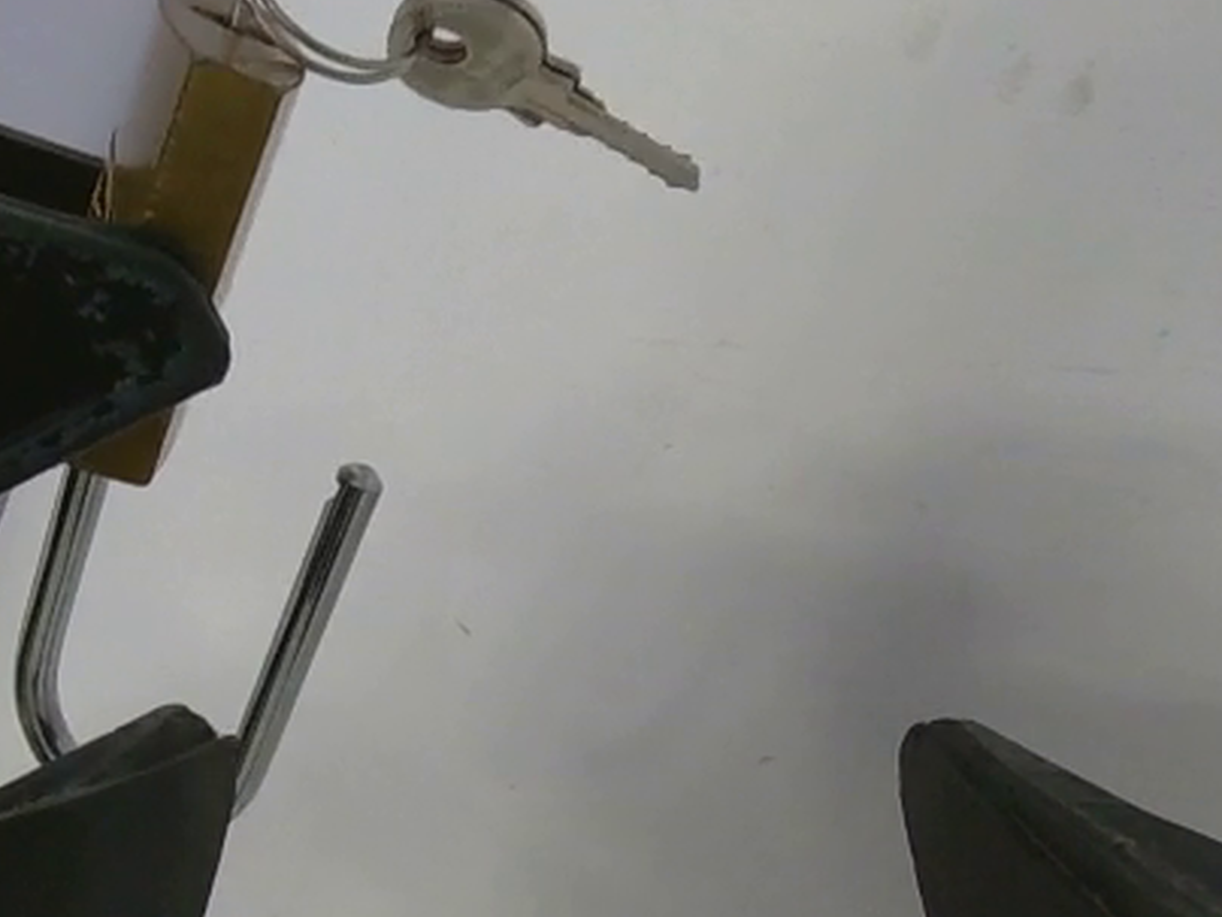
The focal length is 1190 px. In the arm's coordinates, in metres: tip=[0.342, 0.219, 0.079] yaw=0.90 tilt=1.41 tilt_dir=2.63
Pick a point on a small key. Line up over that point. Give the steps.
Small key: pixel (470, 31)
Going straight down, the gripper lands at: (890, 853)
Gap right in the image ≈ 0.031 m (measured in the arm's xy plane; from this camera angle, the point appears left of the landing spot)
Gap up in the image ≈ 0.065 m
Image right, in the arm's axes = (cos(yaw), sin(yaw)) = (cos(0.90), sin(0.90)) = (0.622, 0.783)
Image up, in the arm's axes = (-sin(yaw), cos(yaw)) = (-0.783, 0.622)
Move = gap right · image right + gap up · image up = 0.031 · (0.622, 0.783) + 0.065 · (-0.783, 0.622) = (-0.032, 0.065) m
Target = tip + move = (0.342, 0.219) + (-0.032, 0.065) = (0.310, 0.284) m
Length of the move = √((-0.032)² + 0.065²) = 0.072 m
Already lined up (within 0.02 m)? 0.072 ≥ 0.02, so no
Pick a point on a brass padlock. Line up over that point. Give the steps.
Brass padlock: pixel (186, 167)
Going straight down, the gripper lands at: (890, 853)
Gap right in the image ≈ 0.018 m (measured in the arm's xy plane; from this camera angle, the point appears left of the landing spot)
Gap up in the image ≈ 0.037 m
Image right, in the arm's axes = (cos(yaw), sin(yaw)) = (cos(0.90), sin(0.90)) = (0.622, 0.783)
Image up, in the arm's axes = (-sin(yaw), cos(yaw)) = (-0.783, 0.622)
Move = gap right · image right + gap up · image up = 0.018 · (0.622, 0.783) + 0.037 · (-0.783, 0.622) = (-0.018, 0.037) m
Target = tip + move = (0.342, 0.219) + (-0.018, 0.037) = (0.324, 0.256) m
Length of the move = √((-0.018)² + 0.037²) = 0.041 m
Already lined up (within 0.02 m)? 0.041 ≥ 0.02, so no
